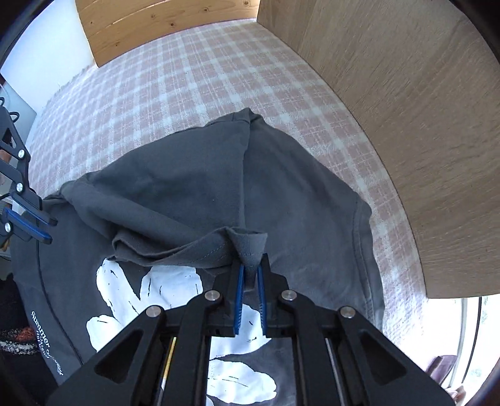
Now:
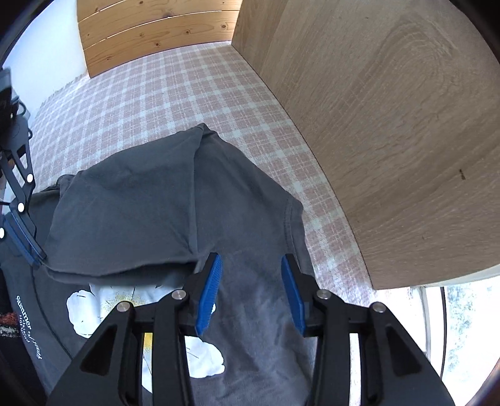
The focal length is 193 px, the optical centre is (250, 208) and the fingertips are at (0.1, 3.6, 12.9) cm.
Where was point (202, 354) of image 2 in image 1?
[252, 382]
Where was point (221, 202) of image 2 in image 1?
[277, 205]
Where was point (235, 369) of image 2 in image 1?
[288, 394]
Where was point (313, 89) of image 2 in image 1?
[373, 69]
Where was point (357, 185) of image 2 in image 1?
[425, 185]
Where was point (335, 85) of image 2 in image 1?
[402, 67]
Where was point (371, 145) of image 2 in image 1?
[444, 143]
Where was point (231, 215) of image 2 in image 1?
[290, 222]
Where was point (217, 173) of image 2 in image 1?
[270, 168]
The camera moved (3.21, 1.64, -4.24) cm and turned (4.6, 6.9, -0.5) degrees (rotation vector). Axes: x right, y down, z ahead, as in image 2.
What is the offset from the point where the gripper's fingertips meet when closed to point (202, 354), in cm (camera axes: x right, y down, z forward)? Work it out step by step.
Same point in image 1: (252, 382)
Lens distortion: too large to triangulate
Estimated depth ≈ 16.6 cm
Right of the camera ≈ -5.5 cm
Down from the camera ≈ 16.5 cm
From the fingertips = (right, down, depth) - fingertips = (-5.5, 16.5, 16.6) - (0.1, 3.6, 12.9) = (-5.6, 12.9, 3.7) cm
Between the fingers? no
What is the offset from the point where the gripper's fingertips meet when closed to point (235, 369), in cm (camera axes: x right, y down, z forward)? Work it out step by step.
Same point in image 1: (288, 394)
Lens distortion: too large to triangulate
Estimated depth ≈ 16.2 cm
Right of the camera ≈ -1.7 cm
Down from the camera ≈ 18.5 cm
From the fingertips = (right, down, depth) - fingertips = (-1.7, 18.5, 16.2) - (0.1, 3.6, 12.9) = (-1.8, 14.9, 3.3) cm
Between the fingers? no
